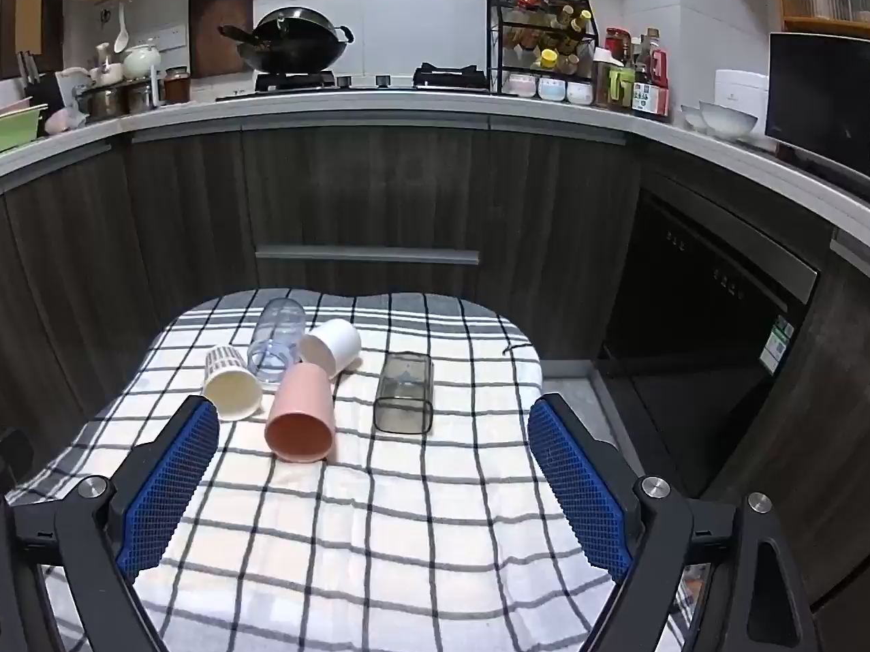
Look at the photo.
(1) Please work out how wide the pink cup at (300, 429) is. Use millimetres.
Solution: 66 millimetres
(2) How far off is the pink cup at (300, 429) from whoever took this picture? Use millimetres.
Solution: 437 millimetres
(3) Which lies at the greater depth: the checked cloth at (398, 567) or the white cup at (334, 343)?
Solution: The white cup
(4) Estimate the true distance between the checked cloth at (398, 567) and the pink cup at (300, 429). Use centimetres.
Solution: 18.7 centimetres
